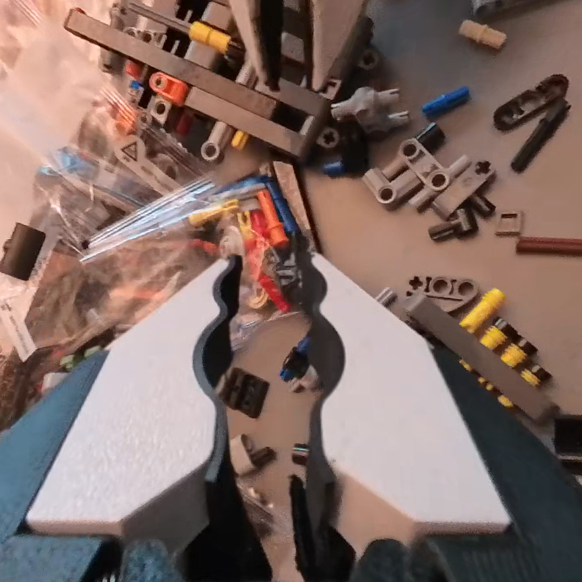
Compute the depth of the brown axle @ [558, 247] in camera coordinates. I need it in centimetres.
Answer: Approx. 14.7 centimetres
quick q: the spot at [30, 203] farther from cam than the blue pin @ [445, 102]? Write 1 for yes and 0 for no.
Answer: 1
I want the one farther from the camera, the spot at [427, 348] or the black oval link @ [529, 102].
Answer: The black oval link @ [529, 102]
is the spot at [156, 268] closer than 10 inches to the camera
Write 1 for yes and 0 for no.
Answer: 1
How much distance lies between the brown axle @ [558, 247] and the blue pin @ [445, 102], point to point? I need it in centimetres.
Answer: Approx. 6.4 centimetres
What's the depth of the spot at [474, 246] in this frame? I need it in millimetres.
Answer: Approx. 162 millimetres
